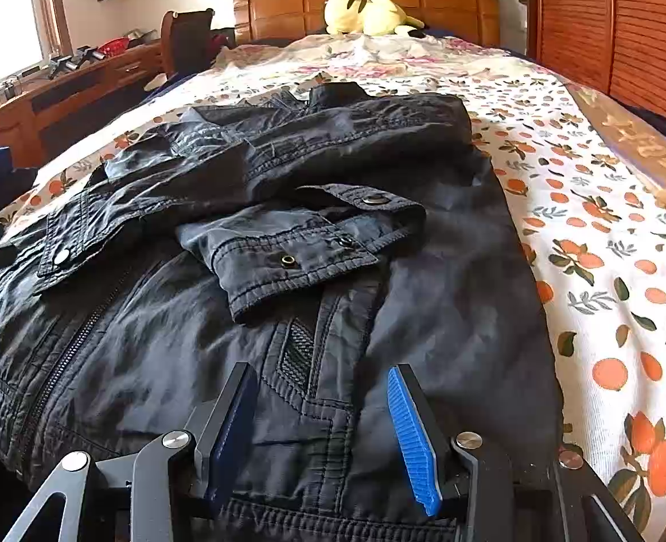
Input: As seen in the photo, which lies farther from the camera: the spot at (x=442, y=79) or the spot at (x=527, y=87)?
Output: I think the spot at (x=442, y=79).
Input: Does this frame include the jacket? (Y/N)
Output: Y
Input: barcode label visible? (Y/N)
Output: N
Input: Do you see a long wooden table anywhere? (Y/N)
Output: Y
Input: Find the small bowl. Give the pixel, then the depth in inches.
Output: I can't see the small bowl here.
